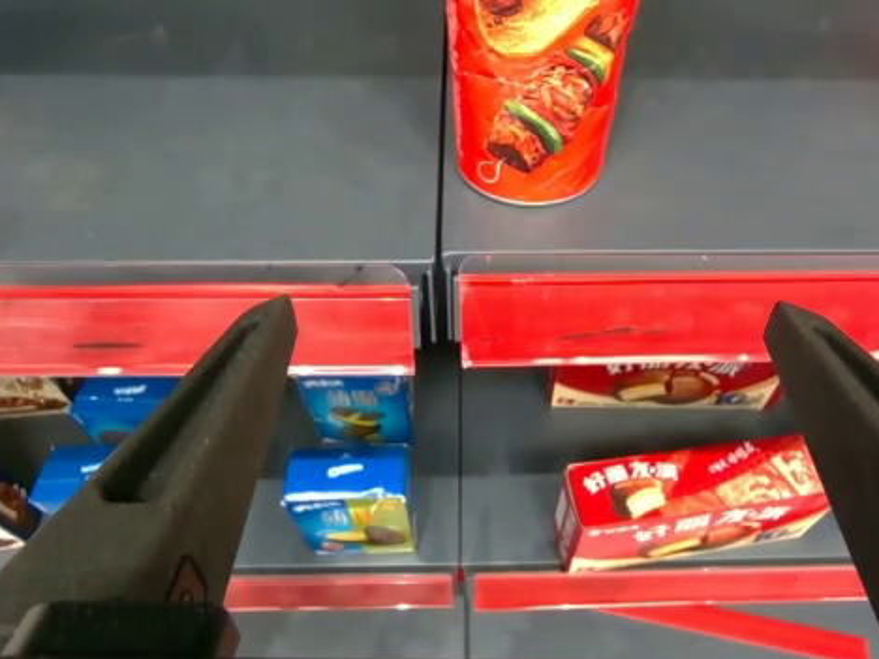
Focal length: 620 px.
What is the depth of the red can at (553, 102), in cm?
24.1
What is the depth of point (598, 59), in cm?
21.7
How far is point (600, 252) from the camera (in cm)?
24.9
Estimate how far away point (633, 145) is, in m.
0.290
